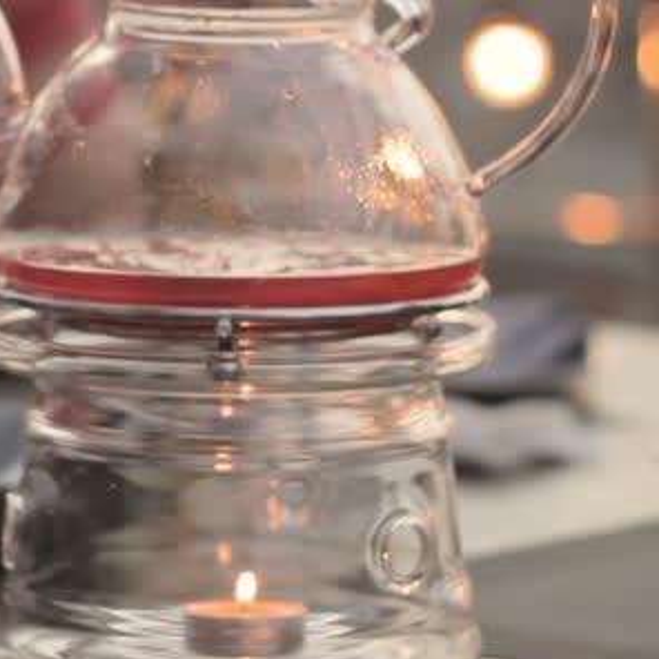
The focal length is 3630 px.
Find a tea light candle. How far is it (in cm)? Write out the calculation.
Position in the image: (246, 624)
Endpoints: (185, 624), (306, 622)
Span in the image = √((306 − 185)² + (624 − 622)²) = 121 px
True span ≈ 3.9 cm
Depth = focal length × true span / span in the image = 3630 × 3.9 / 121 = 117.0 cm
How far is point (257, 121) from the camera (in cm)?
118.5
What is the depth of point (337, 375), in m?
1.193
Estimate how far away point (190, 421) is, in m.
1.192
